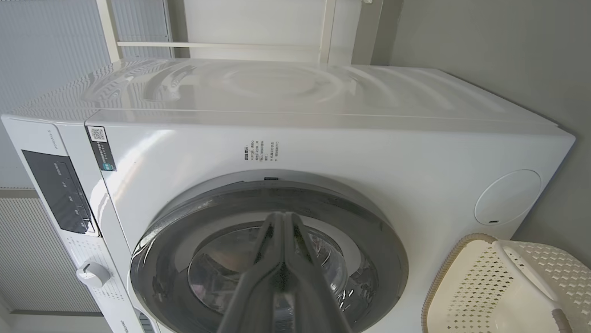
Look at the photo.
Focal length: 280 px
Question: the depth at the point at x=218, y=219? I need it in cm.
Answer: approx. 37.1 centimetres

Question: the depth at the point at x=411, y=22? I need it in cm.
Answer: approx. 91.7 centimetres

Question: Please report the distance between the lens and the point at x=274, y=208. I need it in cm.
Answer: approx. 36.4 centimetres

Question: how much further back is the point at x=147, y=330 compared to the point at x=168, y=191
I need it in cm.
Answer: approx. 16.6 centimetres

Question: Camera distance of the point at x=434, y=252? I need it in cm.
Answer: approx. 51.0 centimetres

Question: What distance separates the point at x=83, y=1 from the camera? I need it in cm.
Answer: approx. 88.0 centimetres

